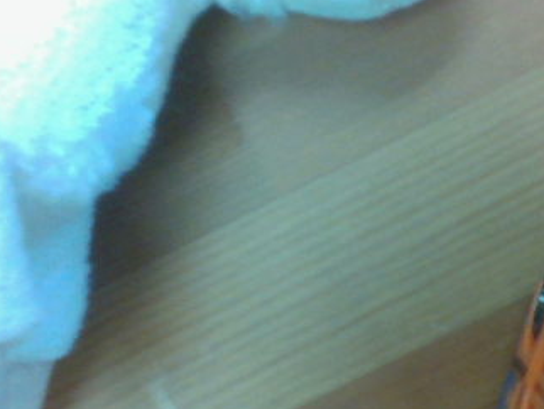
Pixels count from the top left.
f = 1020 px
the spot at (208, 137) z distance from camera:
8.6 inches.
the spot at (526, 310) camera depth:
8.2 inches.
the spot at (127, 220) depth (from camera):
8.6 inches.
camera range gap the spot at (323, 36) over the spot at (7, 32):
2.1 inches.
the spot at (458, 144) camera depth:
8.3 inches.
distance camera to the spot at (208, 235):
8.5 inches.
the spot at (127, 220) / the spot at (526, 310) distance:
3.4 inches.
